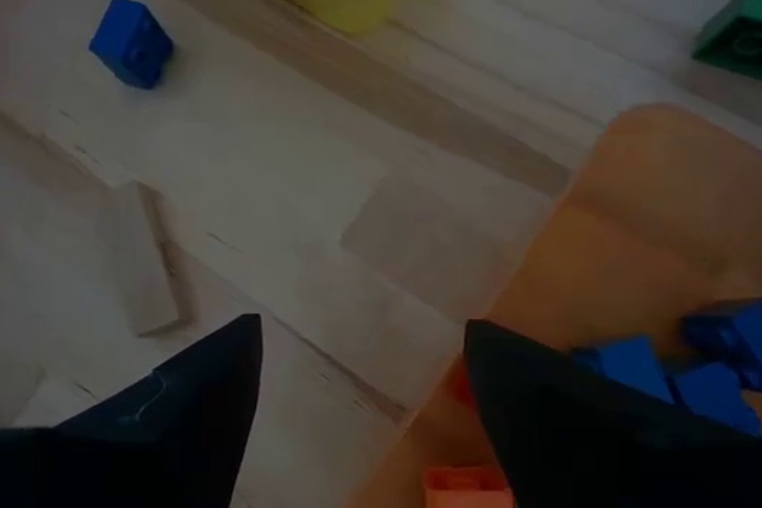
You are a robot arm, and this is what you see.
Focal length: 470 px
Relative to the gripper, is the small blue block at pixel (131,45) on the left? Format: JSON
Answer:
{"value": true}
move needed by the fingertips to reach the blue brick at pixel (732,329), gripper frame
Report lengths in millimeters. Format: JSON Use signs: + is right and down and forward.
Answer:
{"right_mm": 143, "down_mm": 33, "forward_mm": 57}
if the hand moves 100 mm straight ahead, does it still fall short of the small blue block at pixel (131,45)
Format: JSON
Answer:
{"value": true}
